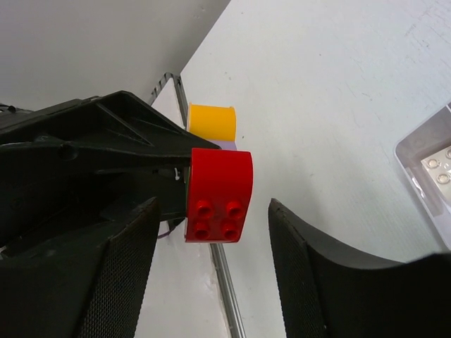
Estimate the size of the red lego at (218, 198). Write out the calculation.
Actual size ≈ 5.2 cm
Edge pixels: (216, 241), (222, 150)
Size in the image = √((222 - 216)² + (241 - 150)²) = 91 px
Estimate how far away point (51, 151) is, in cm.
13.1
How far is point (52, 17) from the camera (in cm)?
58.6
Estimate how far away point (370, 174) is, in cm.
30.9
